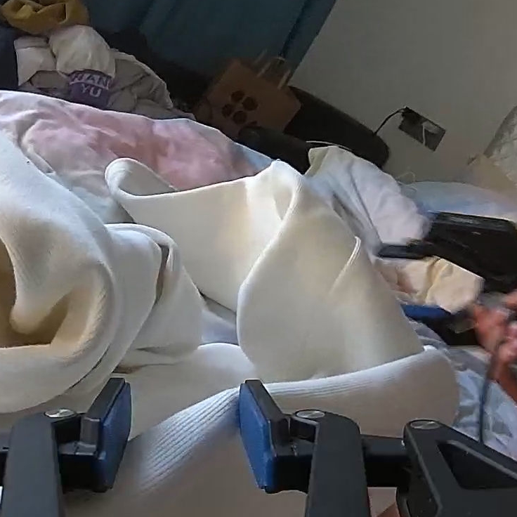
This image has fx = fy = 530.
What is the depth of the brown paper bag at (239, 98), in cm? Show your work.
True size ≈ 32.4 cm
Opposite edges: (197, 106), (288, 89)
Apparent size = √((288 - 197)² + (106 - 89)²) = 93 px
Distance = focal length · true size / apparent size = 530 · 32.4 / 93 = 184.6 cm
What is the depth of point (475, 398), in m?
0.538
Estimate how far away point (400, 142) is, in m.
1.754
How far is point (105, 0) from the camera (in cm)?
153.1
